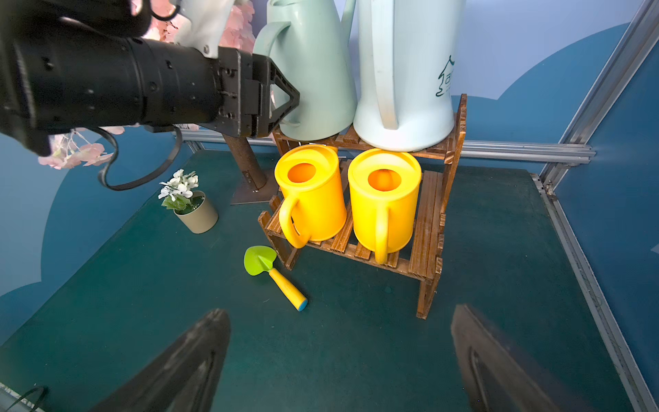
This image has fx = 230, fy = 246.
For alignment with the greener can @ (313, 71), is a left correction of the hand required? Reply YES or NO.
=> YES
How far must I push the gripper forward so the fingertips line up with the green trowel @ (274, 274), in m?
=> Estimated 0.311 m.
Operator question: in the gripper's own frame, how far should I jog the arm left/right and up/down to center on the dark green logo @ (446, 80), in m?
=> Go 0.140 m to the right and 0.080 m up.
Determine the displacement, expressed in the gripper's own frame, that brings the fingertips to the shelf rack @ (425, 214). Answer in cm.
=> In the end effector's own frame, reaching the shelf rack @ (425, 214) takes a move of 15.9 cm to the right, 11.1 cm down and 27.4 cm forward.
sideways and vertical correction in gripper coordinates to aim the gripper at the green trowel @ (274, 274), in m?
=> The sideways and vertical offset from the gripper's axis to the green trowel @ (274, 274) is 0.122 m to the left and 0.275 m down.
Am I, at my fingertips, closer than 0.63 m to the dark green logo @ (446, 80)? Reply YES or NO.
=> YES
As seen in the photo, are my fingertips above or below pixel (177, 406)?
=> The fingertips appear above pixel (177, 406) in the photo.
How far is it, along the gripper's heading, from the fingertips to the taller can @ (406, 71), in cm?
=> 22.5 cm in the pointing direction.
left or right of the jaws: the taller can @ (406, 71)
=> That's right.
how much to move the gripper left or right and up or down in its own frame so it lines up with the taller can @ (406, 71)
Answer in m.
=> The in-plane displacement from the gripper axis to the taller can @ (406, 71) amounts to 0.084 m to the right and 0.088 m up.
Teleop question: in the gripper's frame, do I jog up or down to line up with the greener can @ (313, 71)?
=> To aim directly at the greener can @ (313, 71), the end effector must shift, in its own frame, up.
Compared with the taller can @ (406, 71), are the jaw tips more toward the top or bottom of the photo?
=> The jaw tips are closer to the bottom edge than the taller can @ (406, 71).
